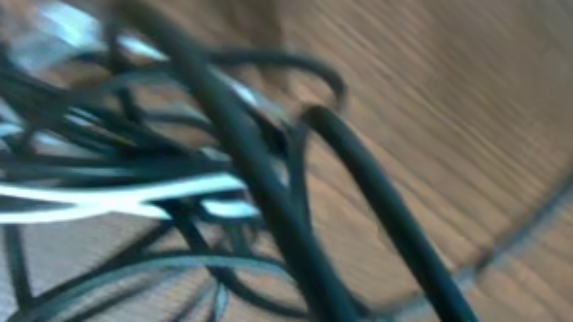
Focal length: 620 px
estimated depth of the point at x=304, y=69:
0.33 m.
viewer distance to the point at x=78, y=2:
0.28 m.
the point at x=566, y=108 depth beyond the point at x=361, y=67:
0.06 m.
camera range to the point at x=224, y=288:
0.33 m.
